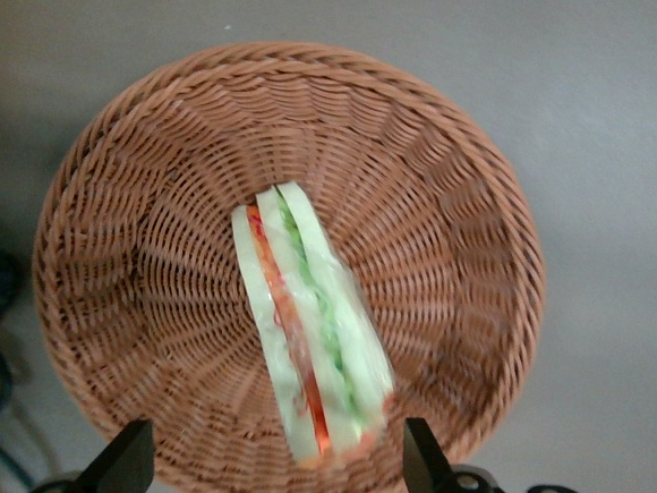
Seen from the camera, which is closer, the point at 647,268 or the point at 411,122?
the point at 411,122

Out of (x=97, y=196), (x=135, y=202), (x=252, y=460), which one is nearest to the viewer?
(x=97, y=196)

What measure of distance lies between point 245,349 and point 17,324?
0.556 feet

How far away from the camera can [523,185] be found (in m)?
0.285

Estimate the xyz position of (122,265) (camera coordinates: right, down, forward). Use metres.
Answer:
(-0.134, 0.013, 0.290)

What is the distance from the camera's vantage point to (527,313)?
0.817ft

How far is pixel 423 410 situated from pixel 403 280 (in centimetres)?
9.0

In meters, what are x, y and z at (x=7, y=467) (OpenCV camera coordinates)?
(-0.252, 0.173, 0.349)

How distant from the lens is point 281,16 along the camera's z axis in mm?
267

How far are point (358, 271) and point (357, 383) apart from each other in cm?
9.7

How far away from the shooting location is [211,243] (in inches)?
11.43

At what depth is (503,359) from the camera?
0.257 metres

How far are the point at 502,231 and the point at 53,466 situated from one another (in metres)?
0.379

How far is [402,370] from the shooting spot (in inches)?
11.98

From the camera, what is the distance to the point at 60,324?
258 millimetres

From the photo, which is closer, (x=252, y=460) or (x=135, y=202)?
(x=135, y=202)

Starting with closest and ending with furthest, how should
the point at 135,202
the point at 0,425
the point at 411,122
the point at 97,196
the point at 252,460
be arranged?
the point at 411,122 → the point at 97,196 → the point at 135,202 → the point at 252,460 → the point at 0,425

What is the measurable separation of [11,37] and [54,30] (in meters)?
0.027

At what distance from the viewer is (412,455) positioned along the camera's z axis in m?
0.127

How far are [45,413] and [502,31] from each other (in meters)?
0.419

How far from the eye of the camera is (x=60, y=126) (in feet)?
0.941

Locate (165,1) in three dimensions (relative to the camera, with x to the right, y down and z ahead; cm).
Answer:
(-9.8, -14.7, 26.7)
